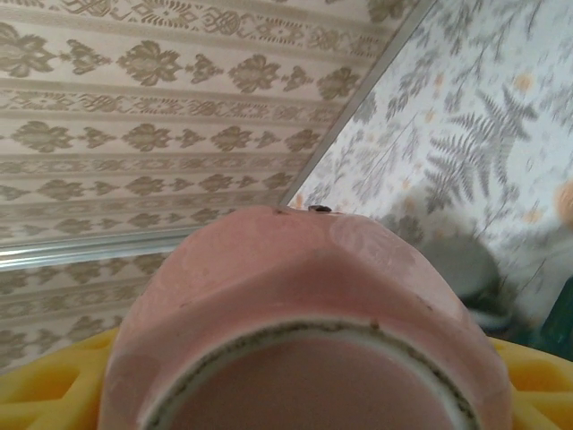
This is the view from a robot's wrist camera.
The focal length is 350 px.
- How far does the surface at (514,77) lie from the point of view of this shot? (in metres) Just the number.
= 0.322
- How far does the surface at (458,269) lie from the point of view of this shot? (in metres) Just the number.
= 0.335
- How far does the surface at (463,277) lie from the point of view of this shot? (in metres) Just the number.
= 0.332
